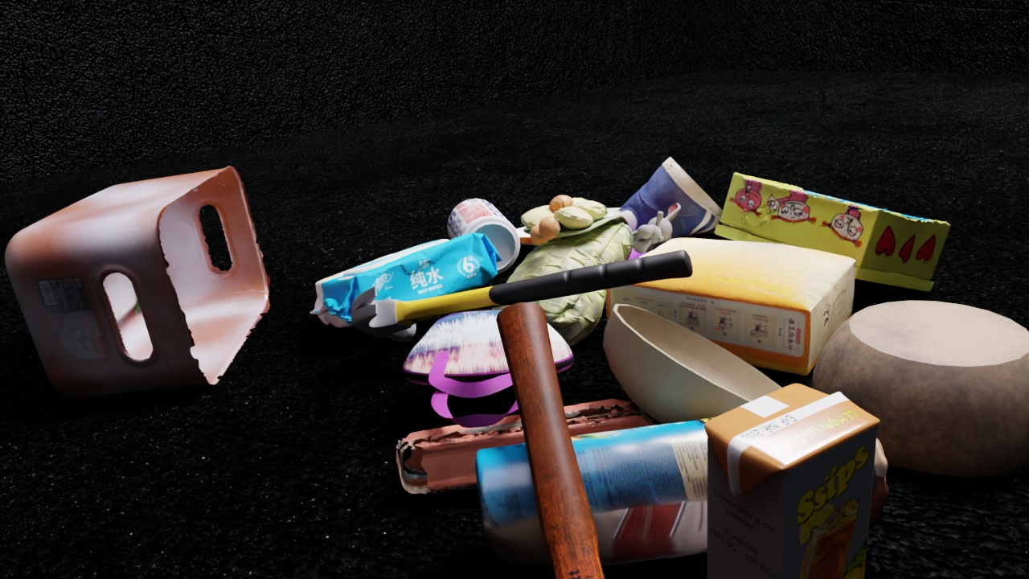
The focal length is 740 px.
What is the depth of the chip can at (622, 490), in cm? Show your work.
Edge pixels: (481, 514), (706, 485)
Real size parallel to the image plane ≈ 13.5 cm
Size in the image = √((706 - 481)² + (514 - 485)²) = 227 px
Distance from the camera = focal length · real size / size in the image = 740 · 13.5 / 227 = 44.0 cm
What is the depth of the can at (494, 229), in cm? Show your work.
Edge pixels: (452, 209), (518, 255)
Real size parallel to the image plane ≈ 10.8 cm
Size in the image = √((518 - 452)² + (255 - 209)²) = 80 px
Distance from the camera = focal length · real size / size in the image = 740 · 10.8 / 80 = 99.9 cm
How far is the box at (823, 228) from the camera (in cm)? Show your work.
Edge pixels: (722, 207), (938, 259)
Real size parallel to the image plane ≈ 24.9 cm
Size in the image = √((938 - 722)² + (259 - 207)²) = 222 px
Distance from the camera = focal length · real size / size in the image = 740 · 24.9 / 222 = 83.0 cm
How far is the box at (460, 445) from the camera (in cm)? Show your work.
Edge pixels: (396, 466), (650, 422)
Real size parallel to the image plane ≈ 18.3 cm
Size in the image = √((650 - 396)² + (466 - 422)²) = 258 px
Distance from the camera = focal length · real size / size in the image = 740 · 18.3 / 258 = 52.5 cm
